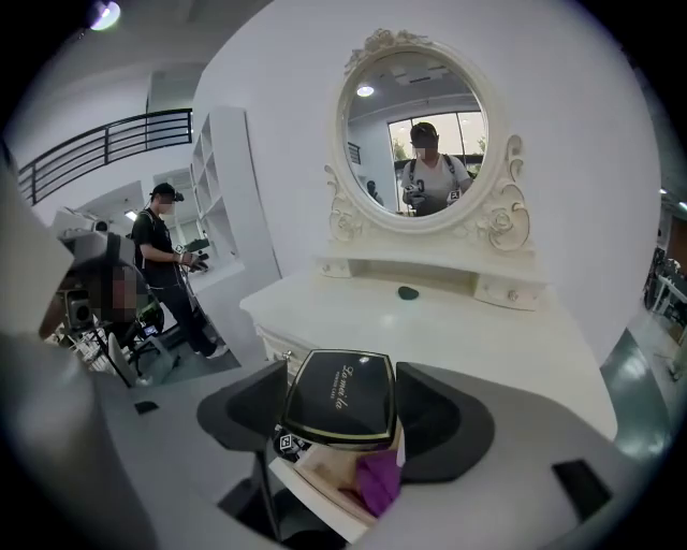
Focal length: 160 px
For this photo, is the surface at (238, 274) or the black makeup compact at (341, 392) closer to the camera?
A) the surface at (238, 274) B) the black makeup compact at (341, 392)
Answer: B
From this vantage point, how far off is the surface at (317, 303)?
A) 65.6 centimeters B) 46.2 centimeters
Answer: B
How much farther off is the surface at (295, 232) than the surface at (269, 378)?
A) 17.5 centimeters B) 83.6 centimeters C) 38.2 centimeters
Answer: B
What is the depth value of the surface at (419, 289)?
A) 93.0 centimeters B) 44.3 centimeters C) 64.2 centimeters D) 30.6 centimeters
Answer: B
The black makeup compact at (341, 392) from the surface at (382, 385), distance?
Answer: 2.5 centimeters
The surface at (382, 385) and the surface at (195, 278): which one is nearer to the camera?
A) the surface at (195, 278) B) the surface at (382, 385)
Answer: B
